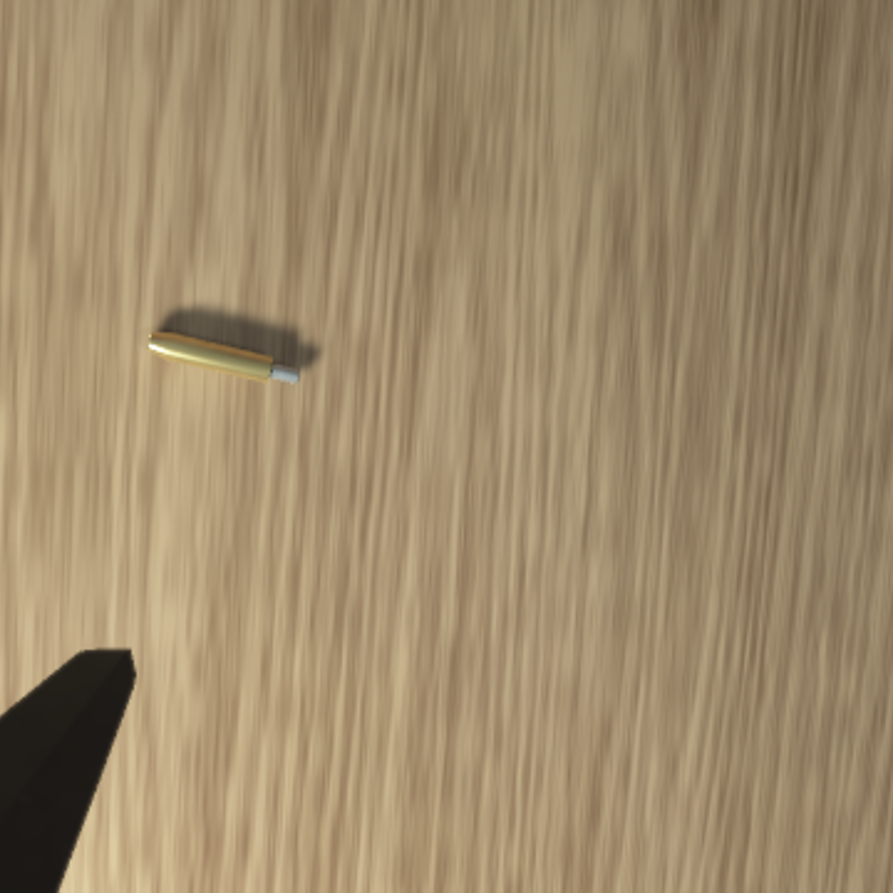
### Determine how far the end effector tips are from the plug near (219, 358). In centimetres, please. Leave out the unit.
27.4

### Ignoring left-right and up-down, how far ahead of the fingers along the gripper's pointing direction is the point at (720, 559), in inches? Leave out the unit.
11.3

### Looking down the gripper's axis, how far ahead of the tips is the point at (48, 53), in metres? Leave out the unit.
0.273

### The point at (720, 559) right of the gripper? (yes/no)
Yes

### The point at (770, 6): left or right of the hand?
right

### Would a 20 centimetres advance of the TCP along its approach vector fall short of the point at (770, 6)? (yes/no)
Yes

